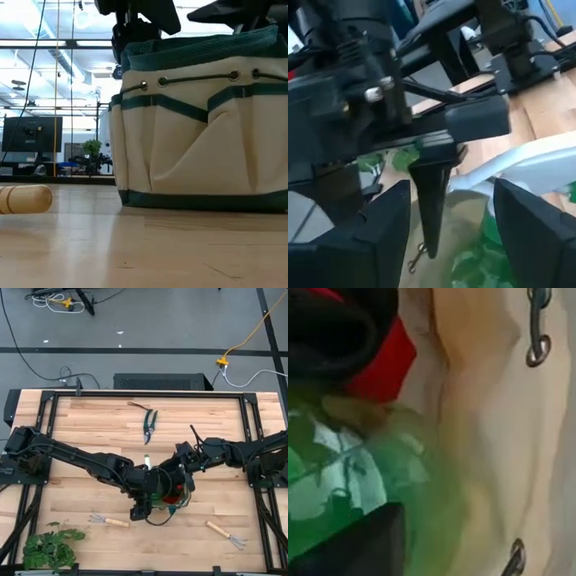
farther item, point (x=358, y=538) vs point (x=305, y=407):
Point (x=305, y=407)
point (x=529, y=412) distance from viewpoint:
0.127 m
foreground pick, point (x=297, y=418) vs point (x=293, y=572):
Point (x=293, y=572)
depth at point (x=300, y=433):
0.131 m
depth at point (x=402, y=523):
0.105 m
